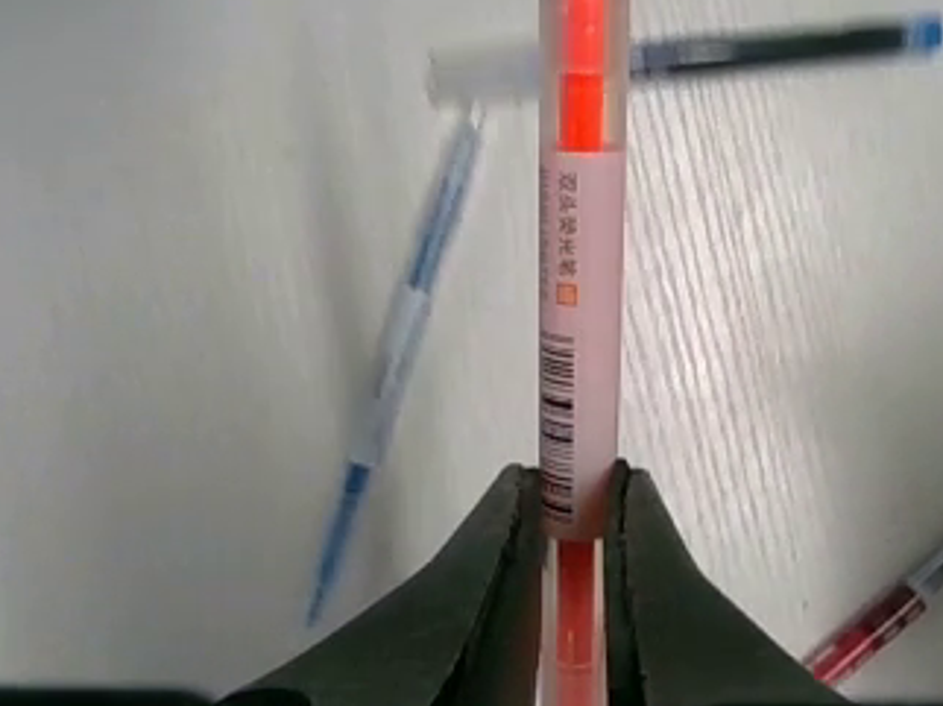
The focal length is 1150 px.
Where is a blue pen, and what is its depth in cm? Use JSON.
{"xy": [402, 335], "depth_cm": 30.9}
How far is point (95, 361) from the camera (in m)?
0.30
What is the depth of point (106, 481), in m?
0.30
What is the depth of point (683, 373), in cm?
31.7
